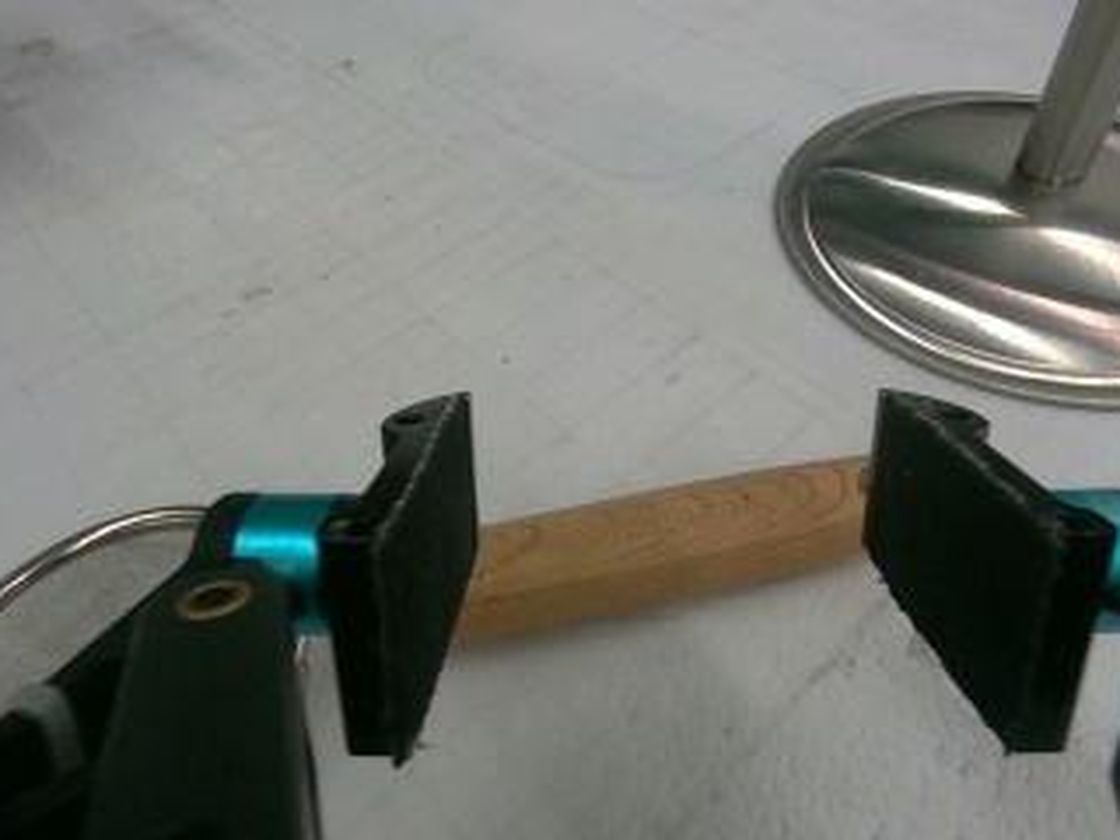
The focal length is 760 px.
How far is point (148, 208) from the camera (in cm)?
25.9
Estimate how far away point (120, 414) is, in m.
0.198
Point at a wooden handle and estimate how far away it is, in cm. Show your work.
Pixel: (607, 558)
Edges: (650, 495), (671, 598)
Apparent size = √((671 - 650)² + (598 - 495)²) = 105 px
Physical size ≈ 2.0 cm
Distance from the camera = focal length · physical size / apparent size = 760 · 2.0 / 105 = 14.5 cm
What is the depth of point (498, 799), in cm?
13.1
